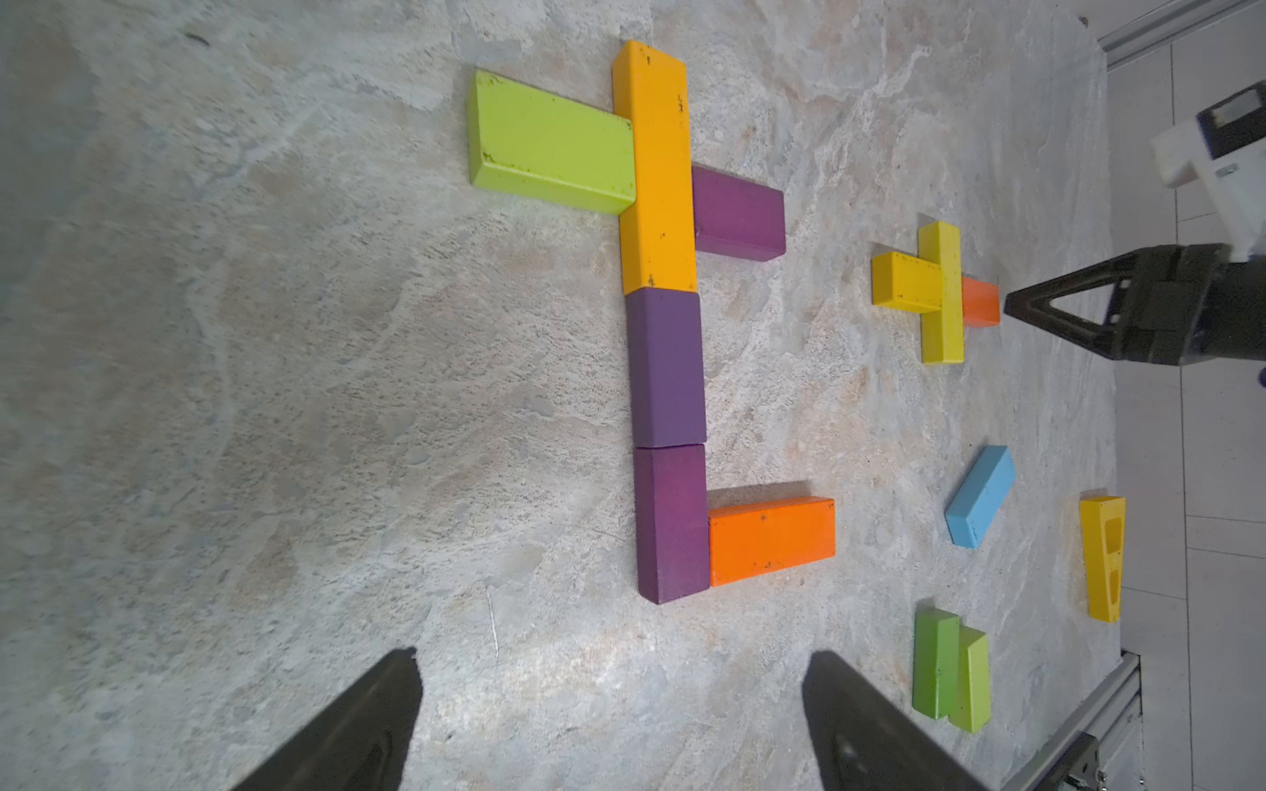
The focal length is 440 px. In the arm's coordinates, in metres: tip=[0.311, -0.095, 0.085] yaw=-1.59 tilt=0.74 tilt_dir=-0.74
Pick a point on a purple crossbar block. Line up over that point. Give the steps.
Purple crossbar block: pixel (665, 325)
Spot straight below the gripper: (511, 580)
Gap right in the image ≈ 0.056 m
Gap up in the image ≈ 0.089 m
Image right, in the arm's axes = (cos(yaw), sin(yaw)) = (cos(-1.59), sin(-1.59)) = (-0.019, -1.000)
Image up, in the arm's axes = (-sin(yaw), cos(yaw)) = (1.000, -0.019)
Move = gap right × image right + gap up × image up = 0.056 × (-0.019, -1.000) + 0.089 × (1.000, -0.019) = (0.088, -0.058) m
Goal = tip + move = (0.311, -0.095) + (0.088, -0.058) = (0.399, -0.153) m
Length of the move = √(0.088² + (-0.058)²) = 0.105 m
Lined up before the move (within 0.02 m)? 0.105 ≥ 0.02, so no
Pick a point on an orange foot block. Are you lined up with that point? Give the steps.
Orange foot block: pixel (767, 536)
Spot straight below the gripper: (511, 580)
Gap right in the image ≈ 0.116 m
Gap up in the image ≈ 0.005 m
Image right, in the arm's axes = (cos(yaw), sin(yaw)) = (cos(-1.59), sin(-1.59)) = (-0.019, -1.000)
Image up, in the arm's axes = (-sin(yaw), cos(yaw)) = (1.000, -0.019)
Move = gap right × image right + gap up × image up = 0.116 × (-0.019, -1.000) + 0.005 × (1.000, -0.019) = (0.003, -0.116) m
Goal = tip + move = (0.311, -0.095) + (0.003, -0.116) = (0.314, -0.211) m
Length of the move = √(0.003² + (-0.116)²) = 0.116 m
Lined up (within 0.02 m)? 0.116 ≥ 0.02, so no
